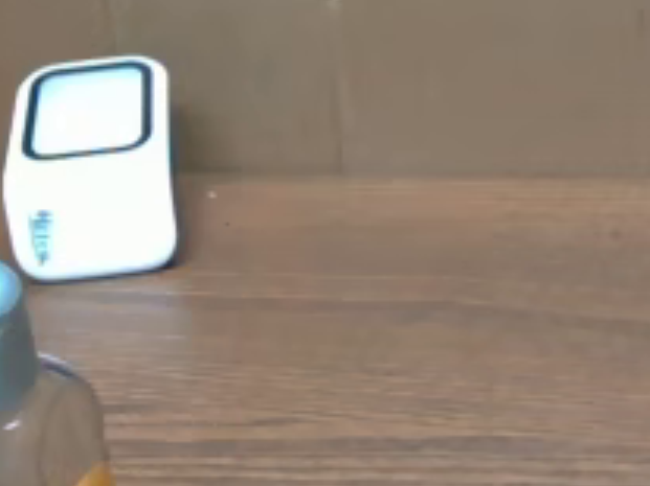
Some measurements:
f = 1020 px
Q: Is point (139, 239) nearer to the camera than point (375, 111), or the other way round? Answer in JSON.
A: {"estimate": "point (139, 239)"}
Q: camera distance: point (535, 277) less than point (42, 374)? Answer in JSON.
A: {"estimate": false}
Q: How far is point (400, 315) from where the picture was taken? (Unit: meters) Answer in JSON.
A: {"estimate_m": 0.495}
